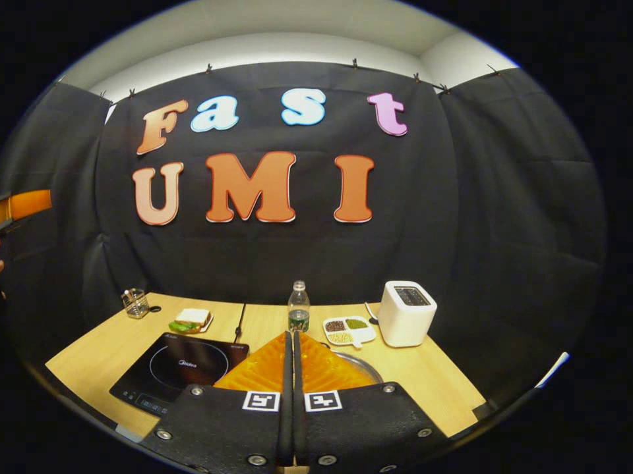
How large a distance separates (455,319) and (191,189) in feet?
4.514

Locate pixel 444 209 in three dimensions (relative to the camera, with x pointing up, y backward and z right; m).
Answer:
(0.151, -0.884, 0.624)

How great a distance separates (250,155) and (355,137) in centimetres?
45.3

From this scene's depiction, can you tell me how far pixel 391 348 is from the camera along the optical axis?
51.6 centimetres

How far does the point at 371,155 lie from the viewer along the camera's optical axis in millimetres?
838

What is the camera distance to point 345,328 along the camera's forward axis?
2.053 feet

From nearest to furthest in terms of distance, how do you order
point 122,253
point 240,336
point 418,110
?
point 240,336 < point 122,253 < point 418,110

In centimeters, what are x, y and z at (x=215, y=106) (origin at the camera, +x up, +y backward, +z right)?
(68.8, -71.0, -43.3)

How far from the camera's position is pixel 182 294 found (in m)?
0.797

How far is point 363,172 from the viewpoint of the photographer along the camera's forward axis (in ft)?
2.766

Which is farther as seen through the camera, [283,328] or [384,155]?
[384,155]

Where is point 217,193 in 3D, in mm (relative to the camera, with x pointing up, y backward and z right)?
(199, -757, -390)

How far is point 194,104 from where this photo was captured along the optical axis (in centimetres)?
68.4

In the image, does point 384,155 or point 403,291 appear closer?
point 403,291

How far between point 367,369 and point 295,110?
107.4cm

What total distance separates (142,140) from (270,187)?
71.6cm

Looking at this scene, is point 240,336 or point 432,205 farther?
point 432,205

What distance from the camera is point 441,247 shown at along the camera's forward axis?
2.970 feet

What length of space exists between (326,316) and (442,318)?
0.653m

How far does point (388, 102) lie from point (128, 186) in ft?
4.379

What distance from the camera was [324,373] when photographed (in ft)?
0.282

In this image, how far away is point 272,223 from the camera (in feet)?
2.731

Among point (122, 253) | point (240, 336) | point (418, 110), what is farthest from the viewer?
point (418, 110)
